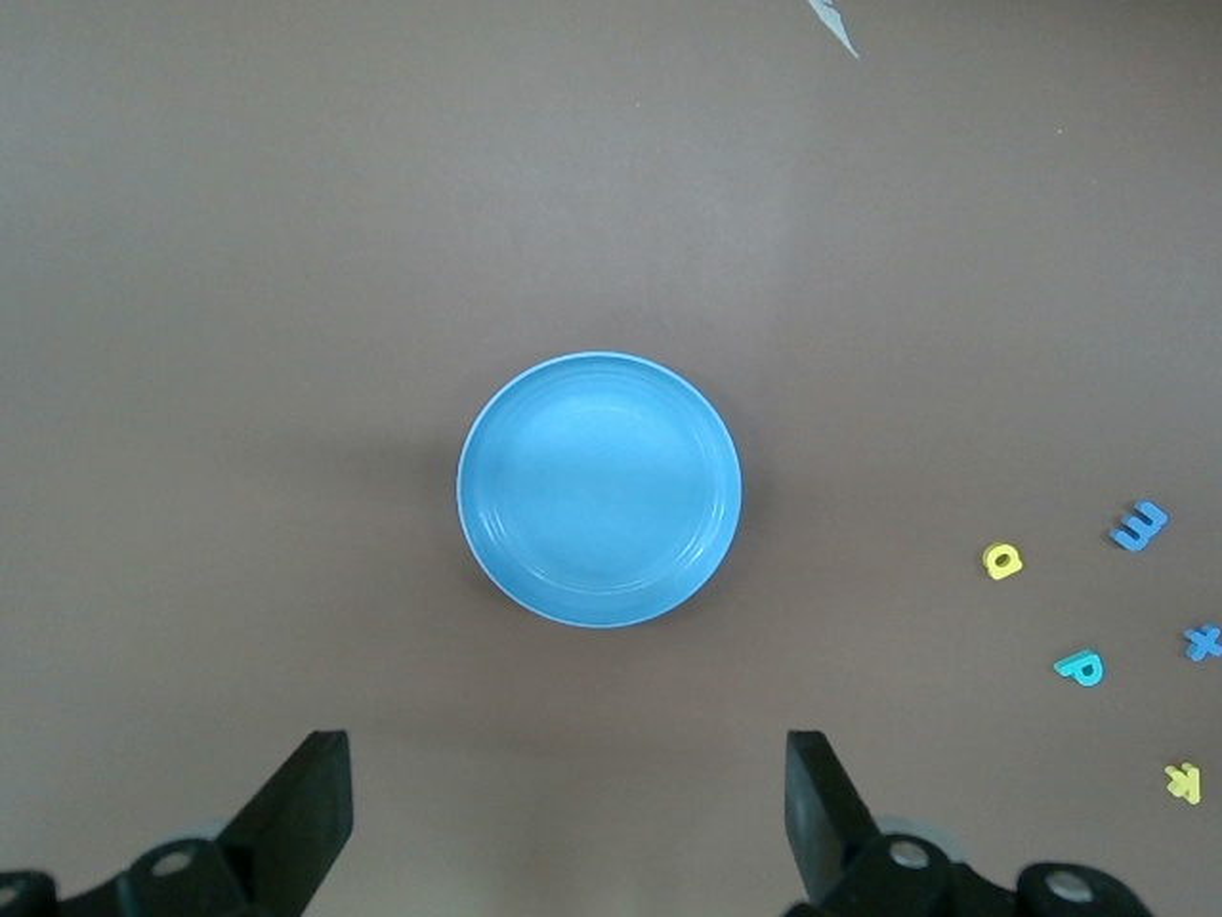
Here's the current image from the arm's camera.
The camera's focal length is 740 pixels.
the blue plate at (600, 478) how wide
Reply in plain English.
Width-wise, the blue plate at (600, 478) comes in at 0.197 m.

